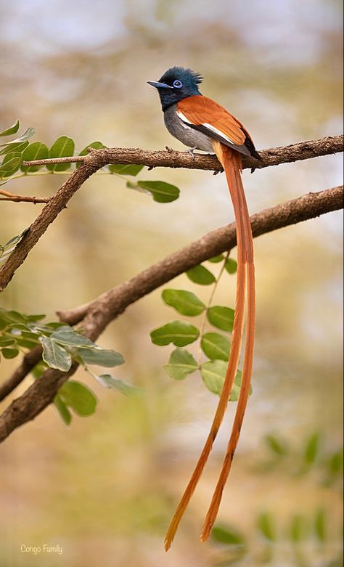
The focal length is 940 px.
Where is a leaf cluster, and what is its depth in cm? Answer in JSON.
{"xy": [194, 332], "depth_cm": 68.7}
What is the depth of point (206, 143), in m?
0.624
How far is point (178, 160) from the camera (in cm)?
57.7
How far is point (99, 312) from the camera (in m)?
0.725
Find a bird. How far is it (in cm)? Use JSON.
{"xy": [227, 149], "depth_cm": 61.5}
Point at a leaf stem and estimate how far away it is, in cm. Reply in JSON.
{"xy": [209, 306], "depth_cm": 72.8}
